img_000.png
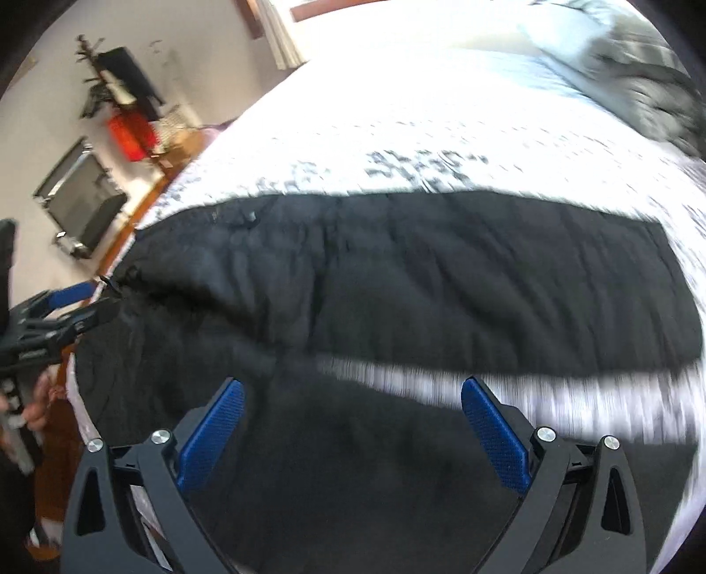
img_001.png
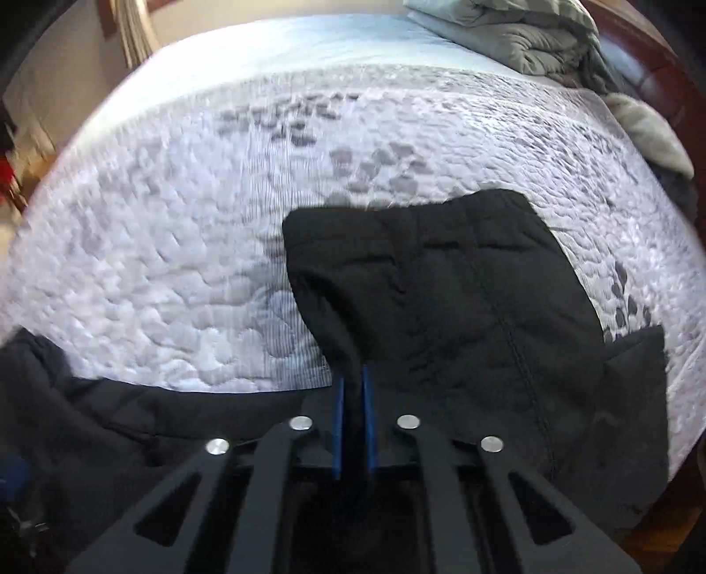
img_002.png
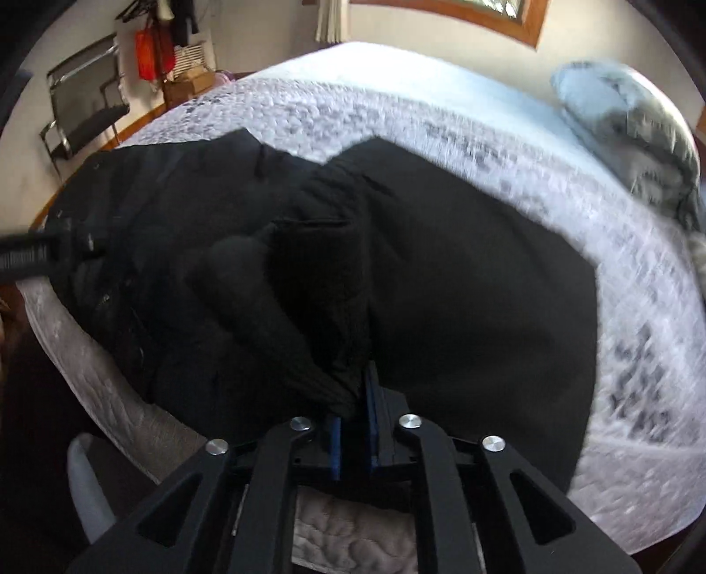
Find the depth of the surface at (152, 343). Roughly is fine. 13 centimetres
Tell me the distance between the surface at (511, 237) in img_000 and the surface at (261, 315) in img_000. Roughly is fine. 24 centimetres
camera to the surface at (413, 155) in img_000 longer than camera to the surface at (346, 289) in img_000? yep
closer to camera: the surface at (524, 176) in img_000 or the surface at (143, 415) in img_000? the surface at (143, 415) in img_000
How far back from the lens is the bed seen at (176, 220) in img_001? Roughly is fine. 17 centimetres
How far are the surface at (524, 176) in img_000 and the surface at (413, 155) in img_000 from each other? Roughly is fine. 16 centimetres
